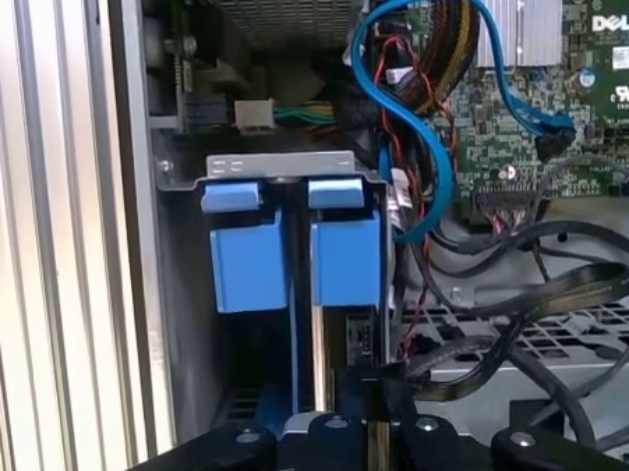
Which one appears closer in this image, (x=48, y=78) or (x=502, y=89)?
(x=502, y=89)

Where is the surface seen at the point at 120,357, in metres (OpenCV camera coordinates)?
(-0.116, 0.073, 0.333)

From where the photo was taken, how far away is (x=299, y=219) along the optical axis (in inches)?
7.10

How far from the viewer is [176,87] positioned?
6.83 inches

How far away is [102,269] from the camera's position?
0.325 metres

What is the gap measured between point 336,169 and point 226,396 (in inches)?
5.42

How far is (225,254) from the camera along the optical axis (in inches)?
6.63

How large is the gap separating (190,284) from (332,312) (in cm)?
5.2

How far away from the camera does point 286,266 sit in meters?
0.175

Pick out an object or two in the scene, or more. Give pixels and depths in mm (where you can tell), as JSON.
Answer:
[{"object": "disk", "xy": [318, 358], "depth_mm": 180}, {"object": "blue wire", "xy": [441, 169]}]

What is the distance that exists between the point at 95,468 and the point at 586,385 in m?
0.283

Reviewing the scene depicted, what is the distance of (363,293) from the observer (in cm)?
16.9

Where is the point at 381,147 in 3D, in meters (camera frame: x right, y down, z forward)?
(0.031, -0.041, 0.255)

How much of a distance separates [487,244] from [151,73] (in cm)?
20.6

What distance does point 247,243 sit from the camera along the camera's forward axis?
0.168 m

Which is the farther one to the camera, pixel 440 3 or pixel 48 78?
pixel 48 78

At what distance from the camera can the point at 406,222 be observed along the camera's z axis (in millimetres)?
236
